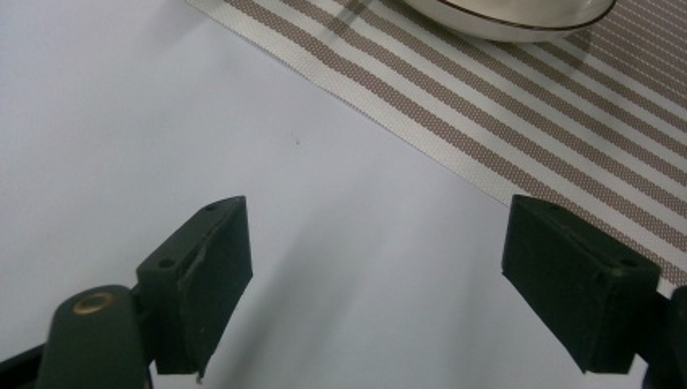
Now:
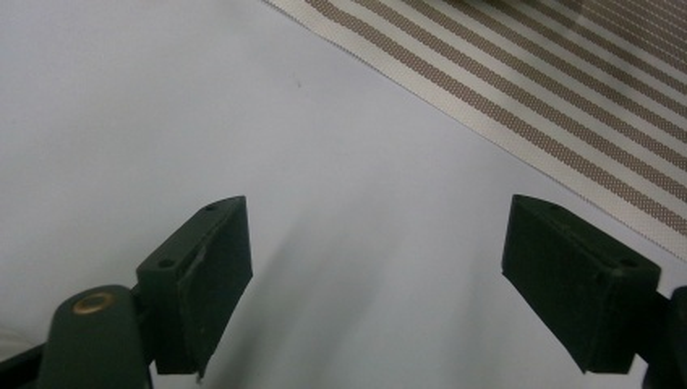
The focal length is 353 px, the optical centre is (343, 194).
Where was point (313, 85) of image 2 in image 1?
[313, 138]
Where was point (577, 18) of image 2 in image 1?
[573, 52]
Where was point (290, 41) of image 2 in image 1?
[290, 92]
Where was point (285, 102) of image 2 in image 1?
[287, 158]
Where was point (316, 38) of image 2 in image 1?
[316, 87]
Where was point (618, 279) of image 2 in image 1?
on the gripper
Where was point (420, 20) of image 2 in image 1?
[417, 63]
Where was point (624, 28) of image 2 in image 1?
[619, 60]
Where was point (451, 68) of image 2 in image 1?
[448, 113]
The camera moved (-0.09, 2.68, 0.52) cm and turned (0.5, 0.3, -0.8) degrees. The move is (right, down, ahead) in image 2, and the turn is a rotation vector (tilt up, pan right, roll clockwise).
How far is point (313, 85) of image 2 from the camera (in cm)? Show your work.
In image 1: (313, 138)
Lens distortion: small
With the camera's turn undone = (313, 138) rotated by (-0.5, -0.3, 0.8) degrees = (312, 141)
Parallax in y = 141 - 85 = 56 px
Pixels from centre = 141 - 194 = -53 px
Depth = (focal length * move down - pixels from centre * move ahead) / parallax = (353 * 2.68 - (-53) * 0.52) / 56 = (946.04 - (-27.56)) / 56 = 973.6 / 56 = 17.4 cm
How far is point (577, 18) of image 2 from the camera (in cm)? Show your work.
In image 1: (573, 52)
Lens distortion: small
With the camera's turn undone = (573, 52) rotated by (-0.5, -0.3, 0.8) degrees = (572, 59)
Parallax in y = 59 - 18 = 41 px
Pixels from centre = 59 - 194 = -135 px
Depth = (focal length * move down - pixels from centre * move ahead) / parallax = (353 * 2.68 - (-135) * 0.52) / 41 = (946.04 - (-70.2)) / 41 = 1016.24 / 41 = 24.8 cm
